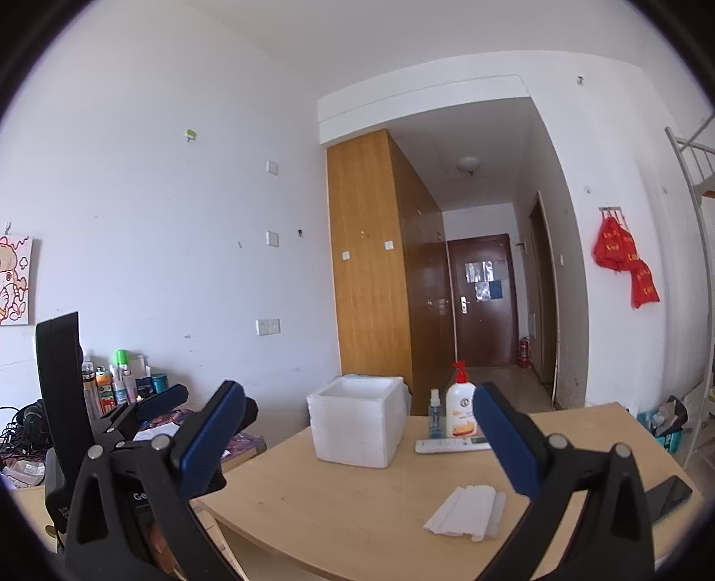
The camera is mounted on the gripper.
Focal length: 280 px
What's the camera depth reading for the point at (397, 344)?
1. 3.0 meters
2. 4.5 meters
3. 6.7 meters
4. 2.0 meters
4
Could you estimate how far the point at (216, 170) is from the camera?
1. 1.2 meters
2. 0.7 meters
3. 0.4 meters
1
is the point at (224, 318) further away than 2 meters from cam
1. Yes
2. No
2
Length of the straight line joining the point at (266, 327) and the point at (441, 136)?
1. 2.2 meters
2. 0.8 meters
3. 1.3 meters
1
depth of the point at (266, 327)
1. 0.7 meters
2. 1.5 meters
2
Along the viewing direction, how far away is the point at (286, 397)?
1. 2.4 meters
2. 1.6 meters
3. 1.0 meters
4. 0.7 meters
2
